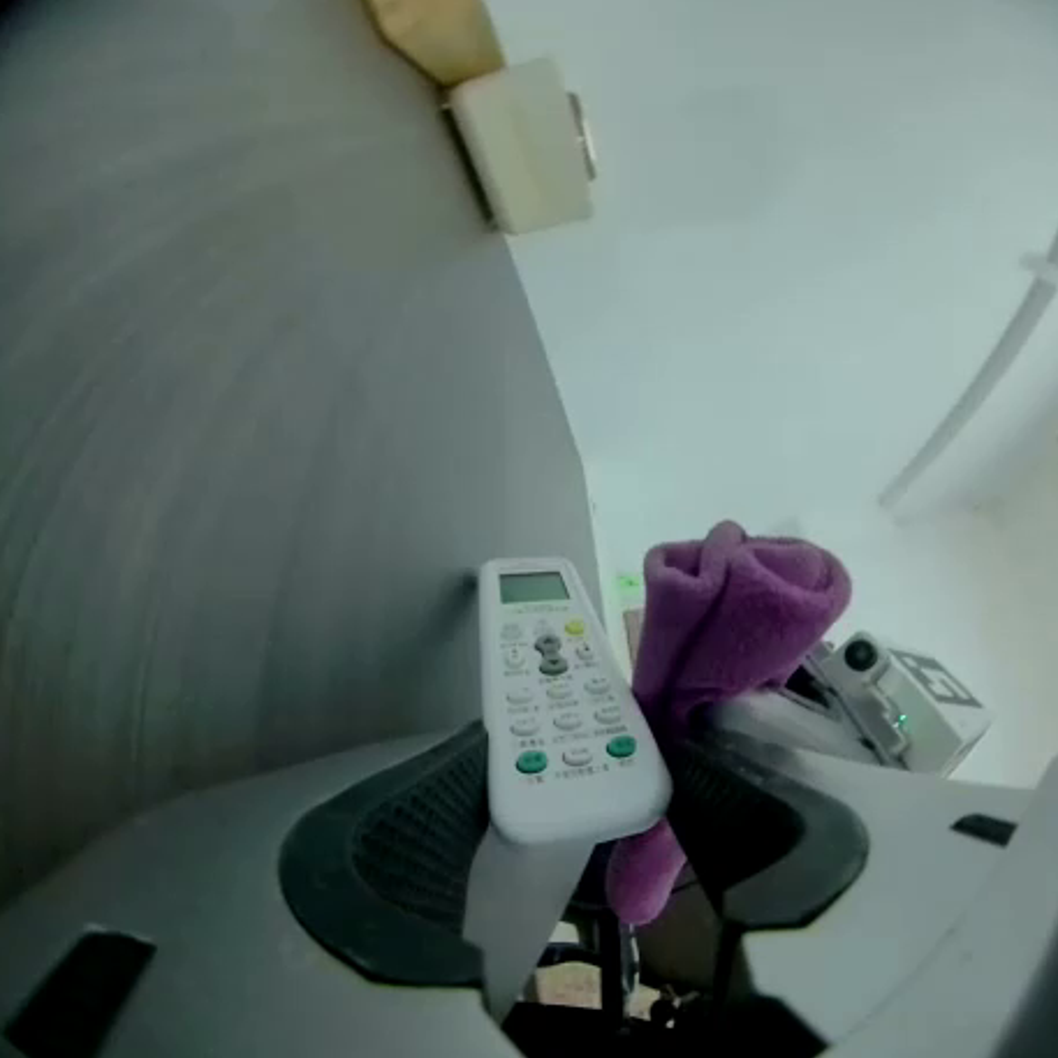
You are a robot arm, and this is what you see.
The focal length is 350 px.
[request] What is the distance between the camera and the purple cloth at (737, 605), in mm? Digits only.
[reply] 76
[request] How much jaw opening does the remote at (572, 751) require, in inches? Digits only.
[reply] 1.7
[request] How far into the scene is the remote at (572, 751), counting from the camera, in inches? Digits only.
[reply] 3.3
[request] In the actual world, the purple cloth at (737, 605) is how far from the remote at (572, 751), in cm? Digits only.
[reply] 5.6
